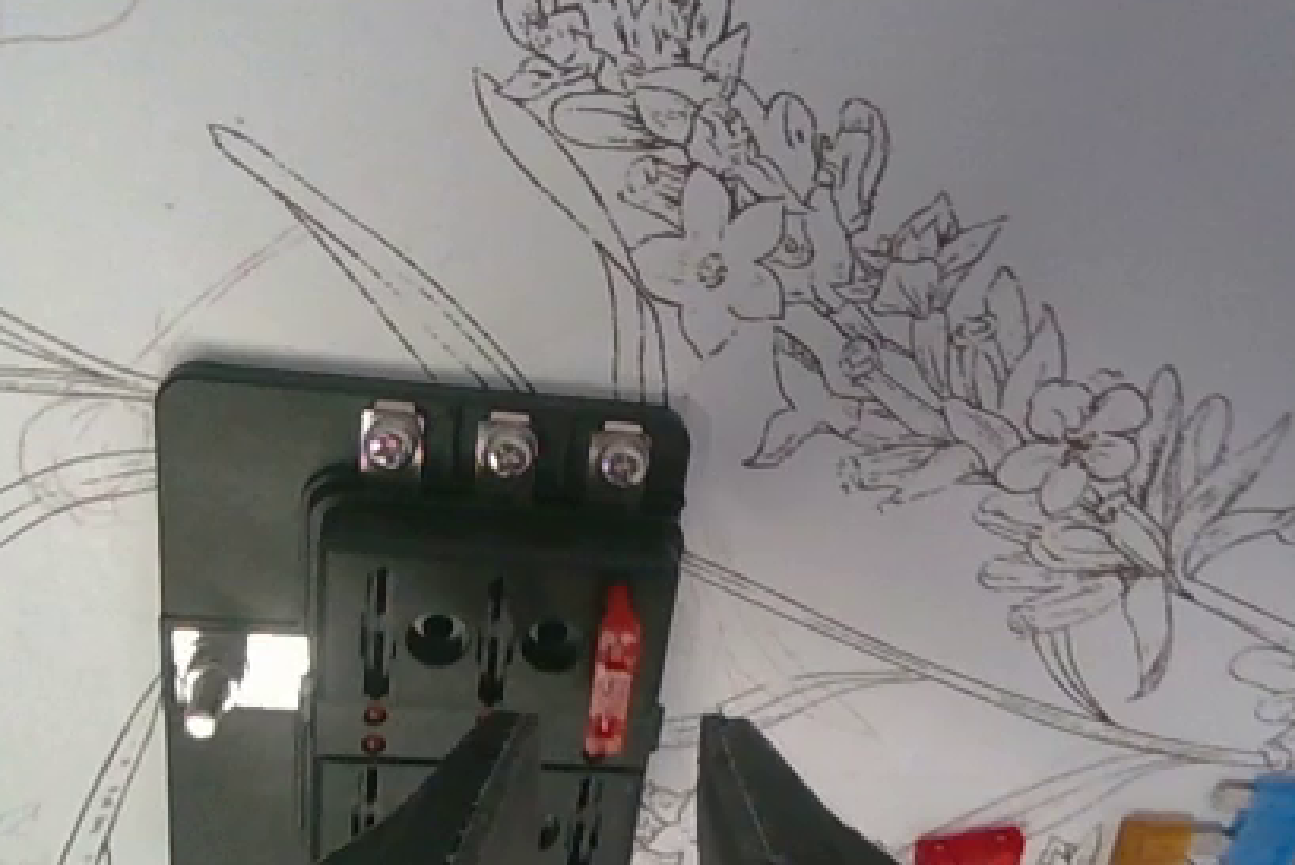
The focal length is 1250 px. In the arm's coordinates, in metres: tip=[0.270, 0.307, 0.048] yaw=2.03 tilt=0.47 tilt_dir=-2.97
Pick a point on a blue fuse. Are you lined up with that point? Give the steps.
Blue fuse: pixel (1283, 806)
Going straight down, the gripper lands at: (573, 662)
Gap right in the picture ~ 0.126 m
Gap up in the picture ~ -0.048 m
Picture right, in the arm's axes = (cos(yaw), sin(yaw)) = (cos(2.03), sin(2.03)) = (-0.443, 0.896)
Picture up, in the arm's axes = (-sin(yaw), cos(yaw)) = (-0.896, -0.443)
Move = gap right * picture right + gap up * picture up = 0.126 * (-0.443, 0.896) + (-0.048) * (-0.896, -0.443) = (-0.013, 0.134) m
Goal = tip + move = (0.270, 0.307) + (-0.013, 0.134) = (0.257, 0.441) m
Length of the move = sqrt((-0.013)**2 + 0.134**2) = 0.135 m
Lined up (within 0.02 m)? 0.135 >= 0.02, so no
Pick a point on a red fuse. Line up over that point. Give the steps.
Red fuse: pixel (615, 657)
Going straight down, the gripper lands at: (573, 662)
Gap right in the picture ~ 0.004 m
Gap up in the picture ~ 0.002 m
Picture right, in the arm's axes = (cos(yaw), sin(yaw)) = (cos(2.03), sin(2.03)) = (-0.443, 0.896)
Picture up, in the arm's axes = (-sin(yaw), cos(yaw)) = (-0.896, -0.443)
Move = gap right * picture right + gap up * picture up = 0.004 * (-0.443, 0.896) + 0.002 * (-0.896, -0.443) = (-0.004, 0.003) m
Goal = tip + move = (0.270, 0.307) + (-0.004, 0.003) = (0.266, 0.310) m
Length of the move = sqrt((-0.004)**2 + 0.003**2) = 0.005 m
Lined up before moving (within 0.02 m)? 0.005 < 0.02, so yes
